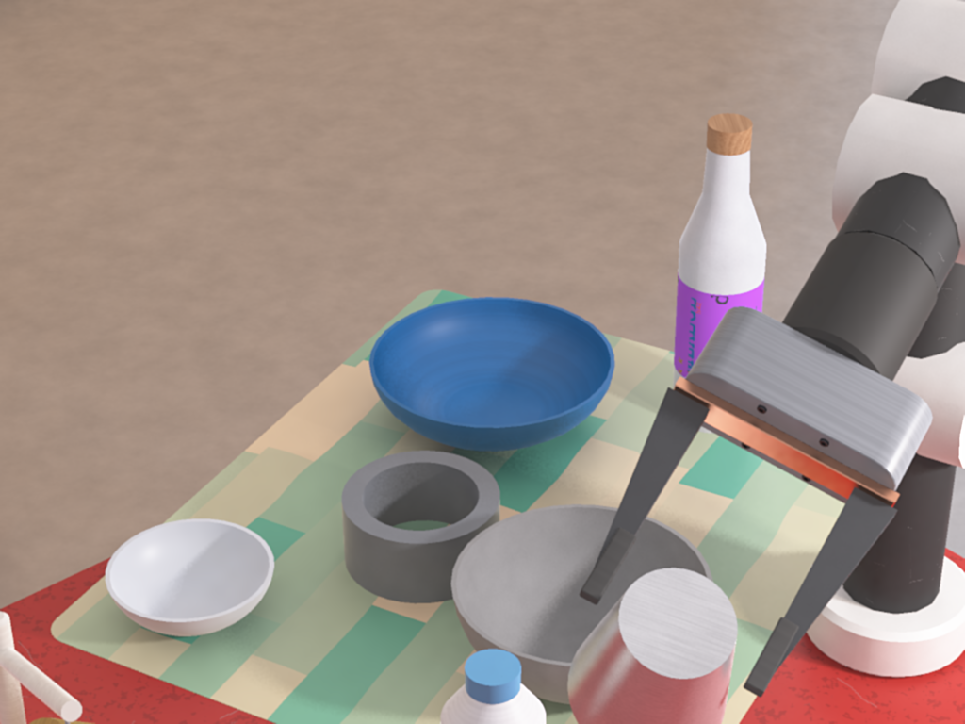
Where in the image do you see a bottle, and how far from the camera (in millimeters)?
[718,244], 1450 millimeters

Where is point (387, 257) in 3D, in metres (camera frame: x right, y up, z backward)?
(-0.137, 0.150, -3.069)

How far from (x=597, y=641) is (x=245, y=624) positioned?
428mm

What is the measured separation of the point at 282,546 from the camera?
141.7 centimetres

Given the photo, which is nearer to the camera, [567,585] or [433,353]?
[567,585]

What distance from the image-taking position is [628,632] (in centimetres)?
94.4

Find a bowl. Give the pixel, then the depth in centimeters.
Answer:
[189,576], 138.4 centimeters

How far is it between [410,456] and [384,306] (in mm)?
1540

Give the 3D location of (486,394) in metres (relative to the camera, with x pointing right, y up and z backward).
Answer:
(0.003, -0.024, -1.565)

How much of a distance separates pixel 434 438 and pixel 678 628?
0.549 metres

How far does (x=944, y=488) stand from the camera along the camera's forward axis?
49.47 inches

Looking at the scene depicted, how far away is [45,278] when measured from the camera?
302.6 cm

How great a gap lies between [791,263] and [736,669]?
5.877ft

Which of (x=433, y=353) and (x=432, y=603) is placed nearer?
(x=432, y=603)

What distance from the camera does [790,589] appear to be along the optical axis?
54.08 inches

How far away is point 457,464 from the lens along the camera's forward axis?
4.634ft

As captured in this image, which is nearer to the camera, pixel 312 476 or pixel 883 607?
pixel 883 607

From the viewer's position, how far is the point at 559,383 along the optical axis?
5.142 feet

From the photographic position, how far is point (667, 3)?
12.650 ft
